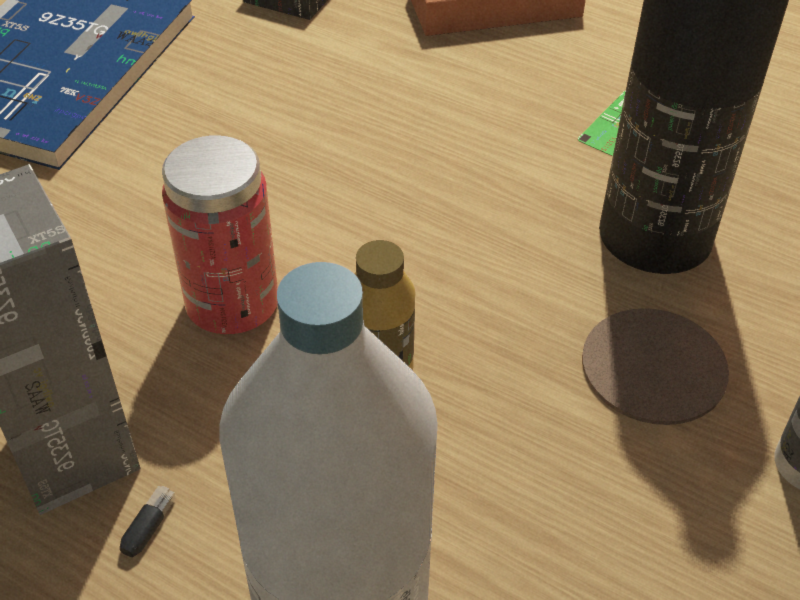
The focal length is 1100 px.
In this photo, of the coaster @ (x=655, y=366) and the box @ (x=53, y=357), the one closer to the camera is the box.
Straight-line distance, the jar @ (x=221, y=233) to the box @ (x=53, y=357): 15 cm.
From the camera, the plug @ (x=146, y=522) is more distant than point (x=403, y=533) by 22 cm.
